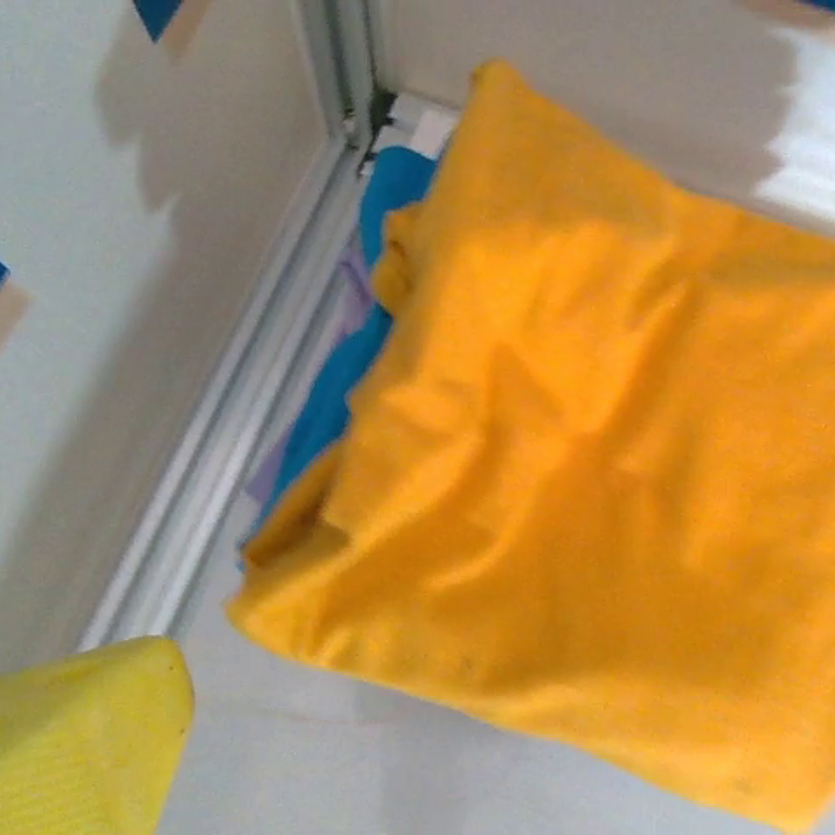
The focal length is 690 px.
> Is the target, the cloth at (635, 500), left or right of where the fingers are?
From what I can see, right.
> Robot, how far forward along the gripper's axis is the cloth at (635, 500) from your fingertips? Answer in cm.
Approximately 12.7 centimeters.
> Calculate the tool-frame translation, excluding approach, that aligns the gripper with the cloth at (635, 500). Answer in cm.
Shift 3.7 centimeters to the right and 5.3 centimeters down.
